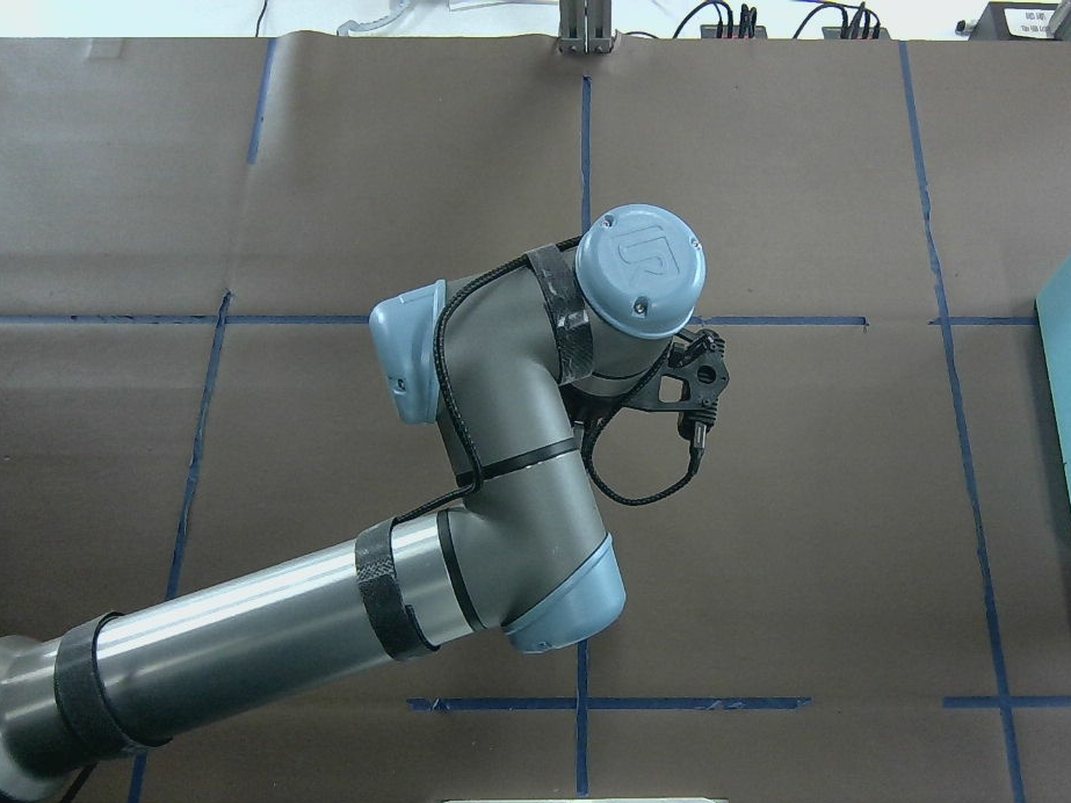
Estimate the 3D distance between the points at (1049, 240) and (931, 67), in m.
0.273
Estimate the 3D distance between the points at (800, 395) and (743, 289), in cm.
14.0
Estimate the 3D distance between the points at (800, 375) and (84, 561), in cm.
75.3
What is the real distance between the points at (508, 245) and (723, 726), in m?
0.562
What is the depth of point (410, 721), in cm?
75.5
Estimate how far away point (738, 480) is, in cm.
83.3
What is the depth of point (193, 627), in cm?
44.3
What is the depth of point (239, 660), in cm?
43.9
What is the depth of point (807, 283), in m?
0.920
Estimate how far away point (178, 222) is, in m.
0.937
